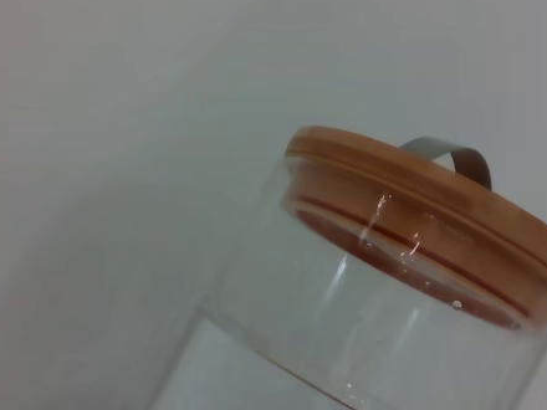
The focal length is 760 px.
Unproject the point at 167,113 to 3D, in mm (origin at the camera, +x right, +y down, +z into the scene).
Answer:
(-60, -52, 428)

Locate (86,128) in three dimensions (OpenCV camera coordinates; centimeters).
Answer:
(-10.1, -4.1, 40.6)

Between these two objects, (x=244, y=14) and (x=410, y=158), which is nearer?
(x=410, y=158)

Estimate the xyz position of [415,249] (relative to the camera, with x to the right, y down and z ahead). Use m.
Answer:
(0.054, 0.017, 0.292)

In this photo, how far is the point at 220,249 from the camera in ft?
1.517

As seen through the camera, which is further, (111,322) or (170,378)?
(111,322)

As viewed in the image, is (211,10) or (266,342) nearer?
(266,342)

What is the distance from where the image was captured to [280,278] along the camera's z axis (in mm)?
314

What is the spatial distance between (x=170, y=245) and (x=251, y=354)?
154mm

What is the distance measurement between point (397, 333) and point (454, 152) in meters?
0.093

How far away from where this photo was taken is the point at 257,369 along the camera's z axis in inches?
11.85

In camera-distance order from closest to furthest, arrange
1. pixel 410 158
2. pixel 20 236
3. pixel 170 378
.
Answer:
1. pixel 410 158
2. pixel 170 378
3. pixel 20 236

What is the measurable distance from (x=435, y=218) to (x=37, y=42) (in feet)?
0.736

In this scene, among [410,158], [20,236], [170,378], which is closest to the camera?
[410,158]

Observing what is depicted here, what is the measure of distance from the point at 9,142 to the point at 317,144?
0.553 feet

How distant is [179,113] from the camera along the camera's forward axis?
0.432m

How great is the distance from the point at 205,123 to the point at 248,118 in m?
0.028

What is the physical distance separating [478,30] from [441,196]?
26.3 cm

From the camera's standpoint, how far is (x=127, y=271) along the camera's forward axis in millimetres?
434

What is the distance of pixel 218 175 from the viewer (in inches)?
17.79

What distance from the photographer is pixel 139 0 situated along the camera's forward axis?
412 millimetres

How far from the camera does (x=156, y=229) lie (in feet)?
1.436

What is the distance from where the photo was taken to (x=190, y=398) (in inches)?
12.25
